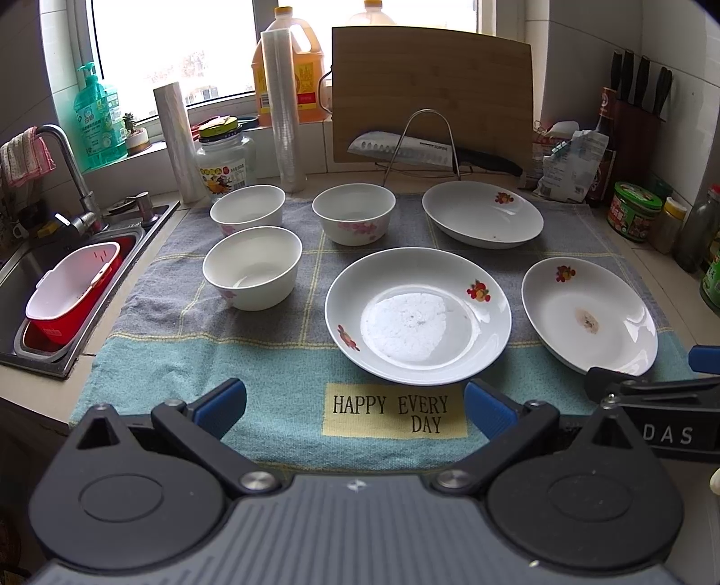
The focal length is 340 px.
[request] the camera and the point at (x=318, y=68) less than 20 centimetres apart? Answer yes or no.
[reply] No
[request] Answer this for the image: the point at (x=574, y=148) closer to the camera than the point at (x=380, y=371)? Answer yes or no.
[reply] No
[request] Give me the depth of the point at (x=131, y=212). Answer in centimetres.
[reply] 59.3 centimetres
